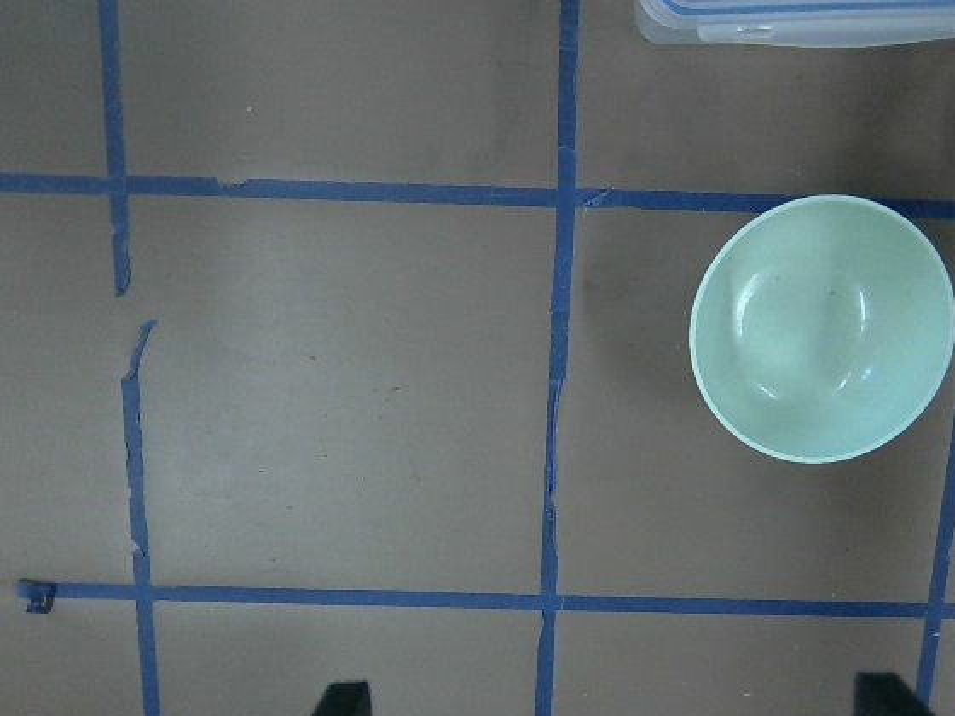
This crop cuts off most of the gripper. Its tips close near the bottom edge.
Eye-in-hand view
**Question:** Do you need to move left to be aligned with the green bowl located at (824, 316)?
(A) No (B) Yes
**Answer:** A

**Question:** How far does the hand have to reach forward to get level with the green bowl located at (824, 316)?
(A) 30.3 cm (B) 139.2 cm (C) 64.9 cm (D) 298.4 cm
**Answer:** A

